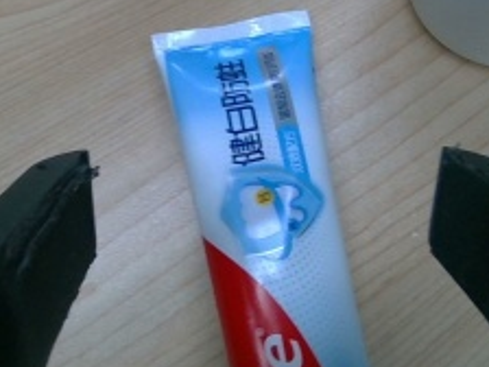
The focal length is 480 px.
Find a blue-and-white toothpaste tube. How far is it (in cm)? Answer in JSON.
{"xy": [239, 66], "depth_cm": 16.7}
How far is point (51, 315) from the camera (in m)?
0.078
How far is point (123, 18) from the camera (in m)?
0.192
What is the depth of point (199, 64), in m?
0.169
